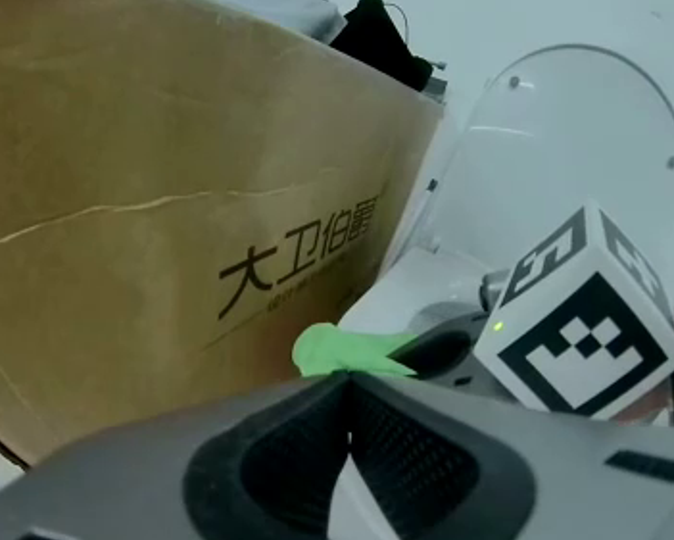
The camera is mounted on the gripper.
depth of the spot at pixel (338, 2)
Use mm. approx. 598 millimeters
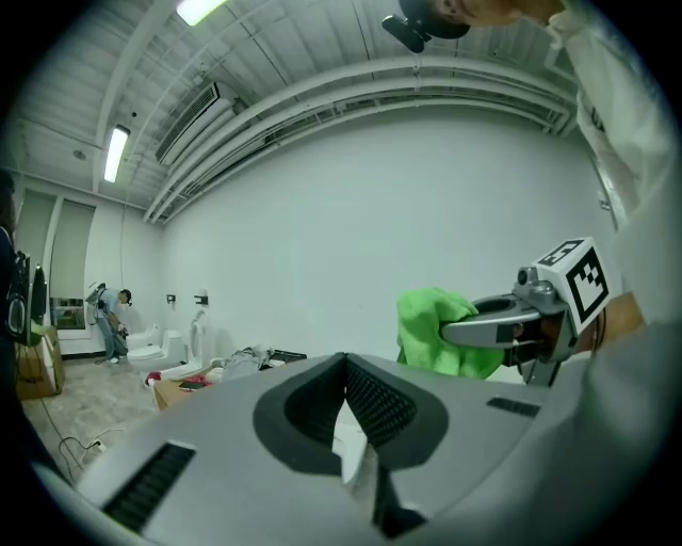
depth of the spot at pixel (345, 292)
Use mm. approx. 991 millimeters
